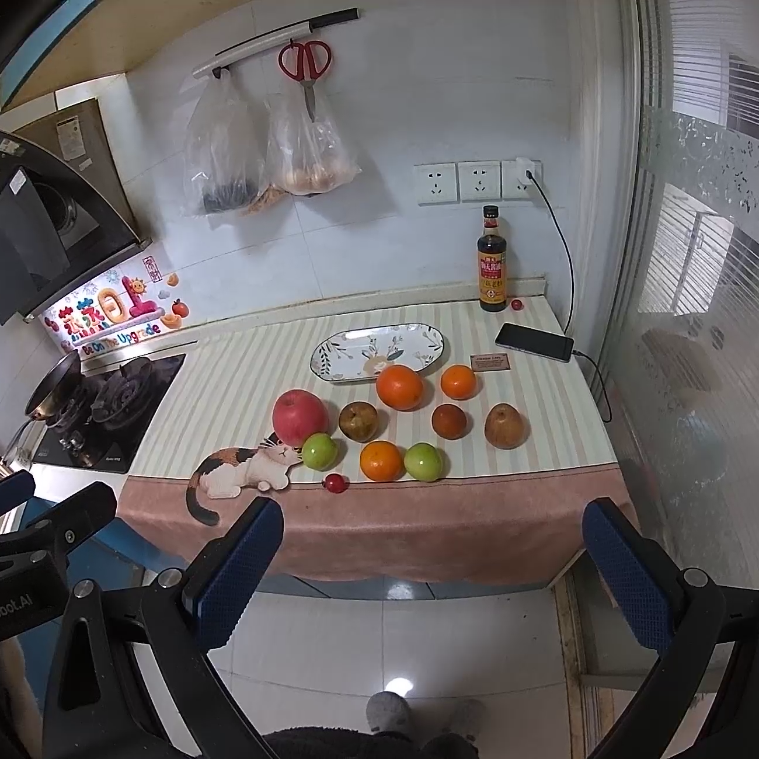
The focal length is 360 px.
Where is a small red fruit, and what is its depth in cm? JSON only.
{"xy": [333, 483], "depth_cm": 52.8}
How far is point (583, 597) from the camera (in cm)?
93.4
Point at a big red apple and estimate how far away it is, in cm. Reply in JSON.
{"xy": [300, 414], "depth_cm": 56.6}
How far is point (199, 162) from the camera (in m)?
0.458
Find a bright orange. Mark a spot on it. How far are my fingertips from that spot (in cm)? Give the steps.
Where the fingertips would meet: at (436, 497), depth ~ 12.9 cm
Bright orange: at (400, 388), depth ~ 60.5 cm
Forward = object depth - fingertip depth = 60.5 - 12.9 = 47.6 cm
Right of the fingertips ~ -5.6 cm
Down from the fingertips ~ -5.2 cm
Distance = sqrt(forward**2 + right**2 + down**2) = sqrt(47.6**2 + (-5.6)**2 + (-5.2)**2) = 48.2 cm
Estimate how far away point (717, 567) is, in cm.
35.1
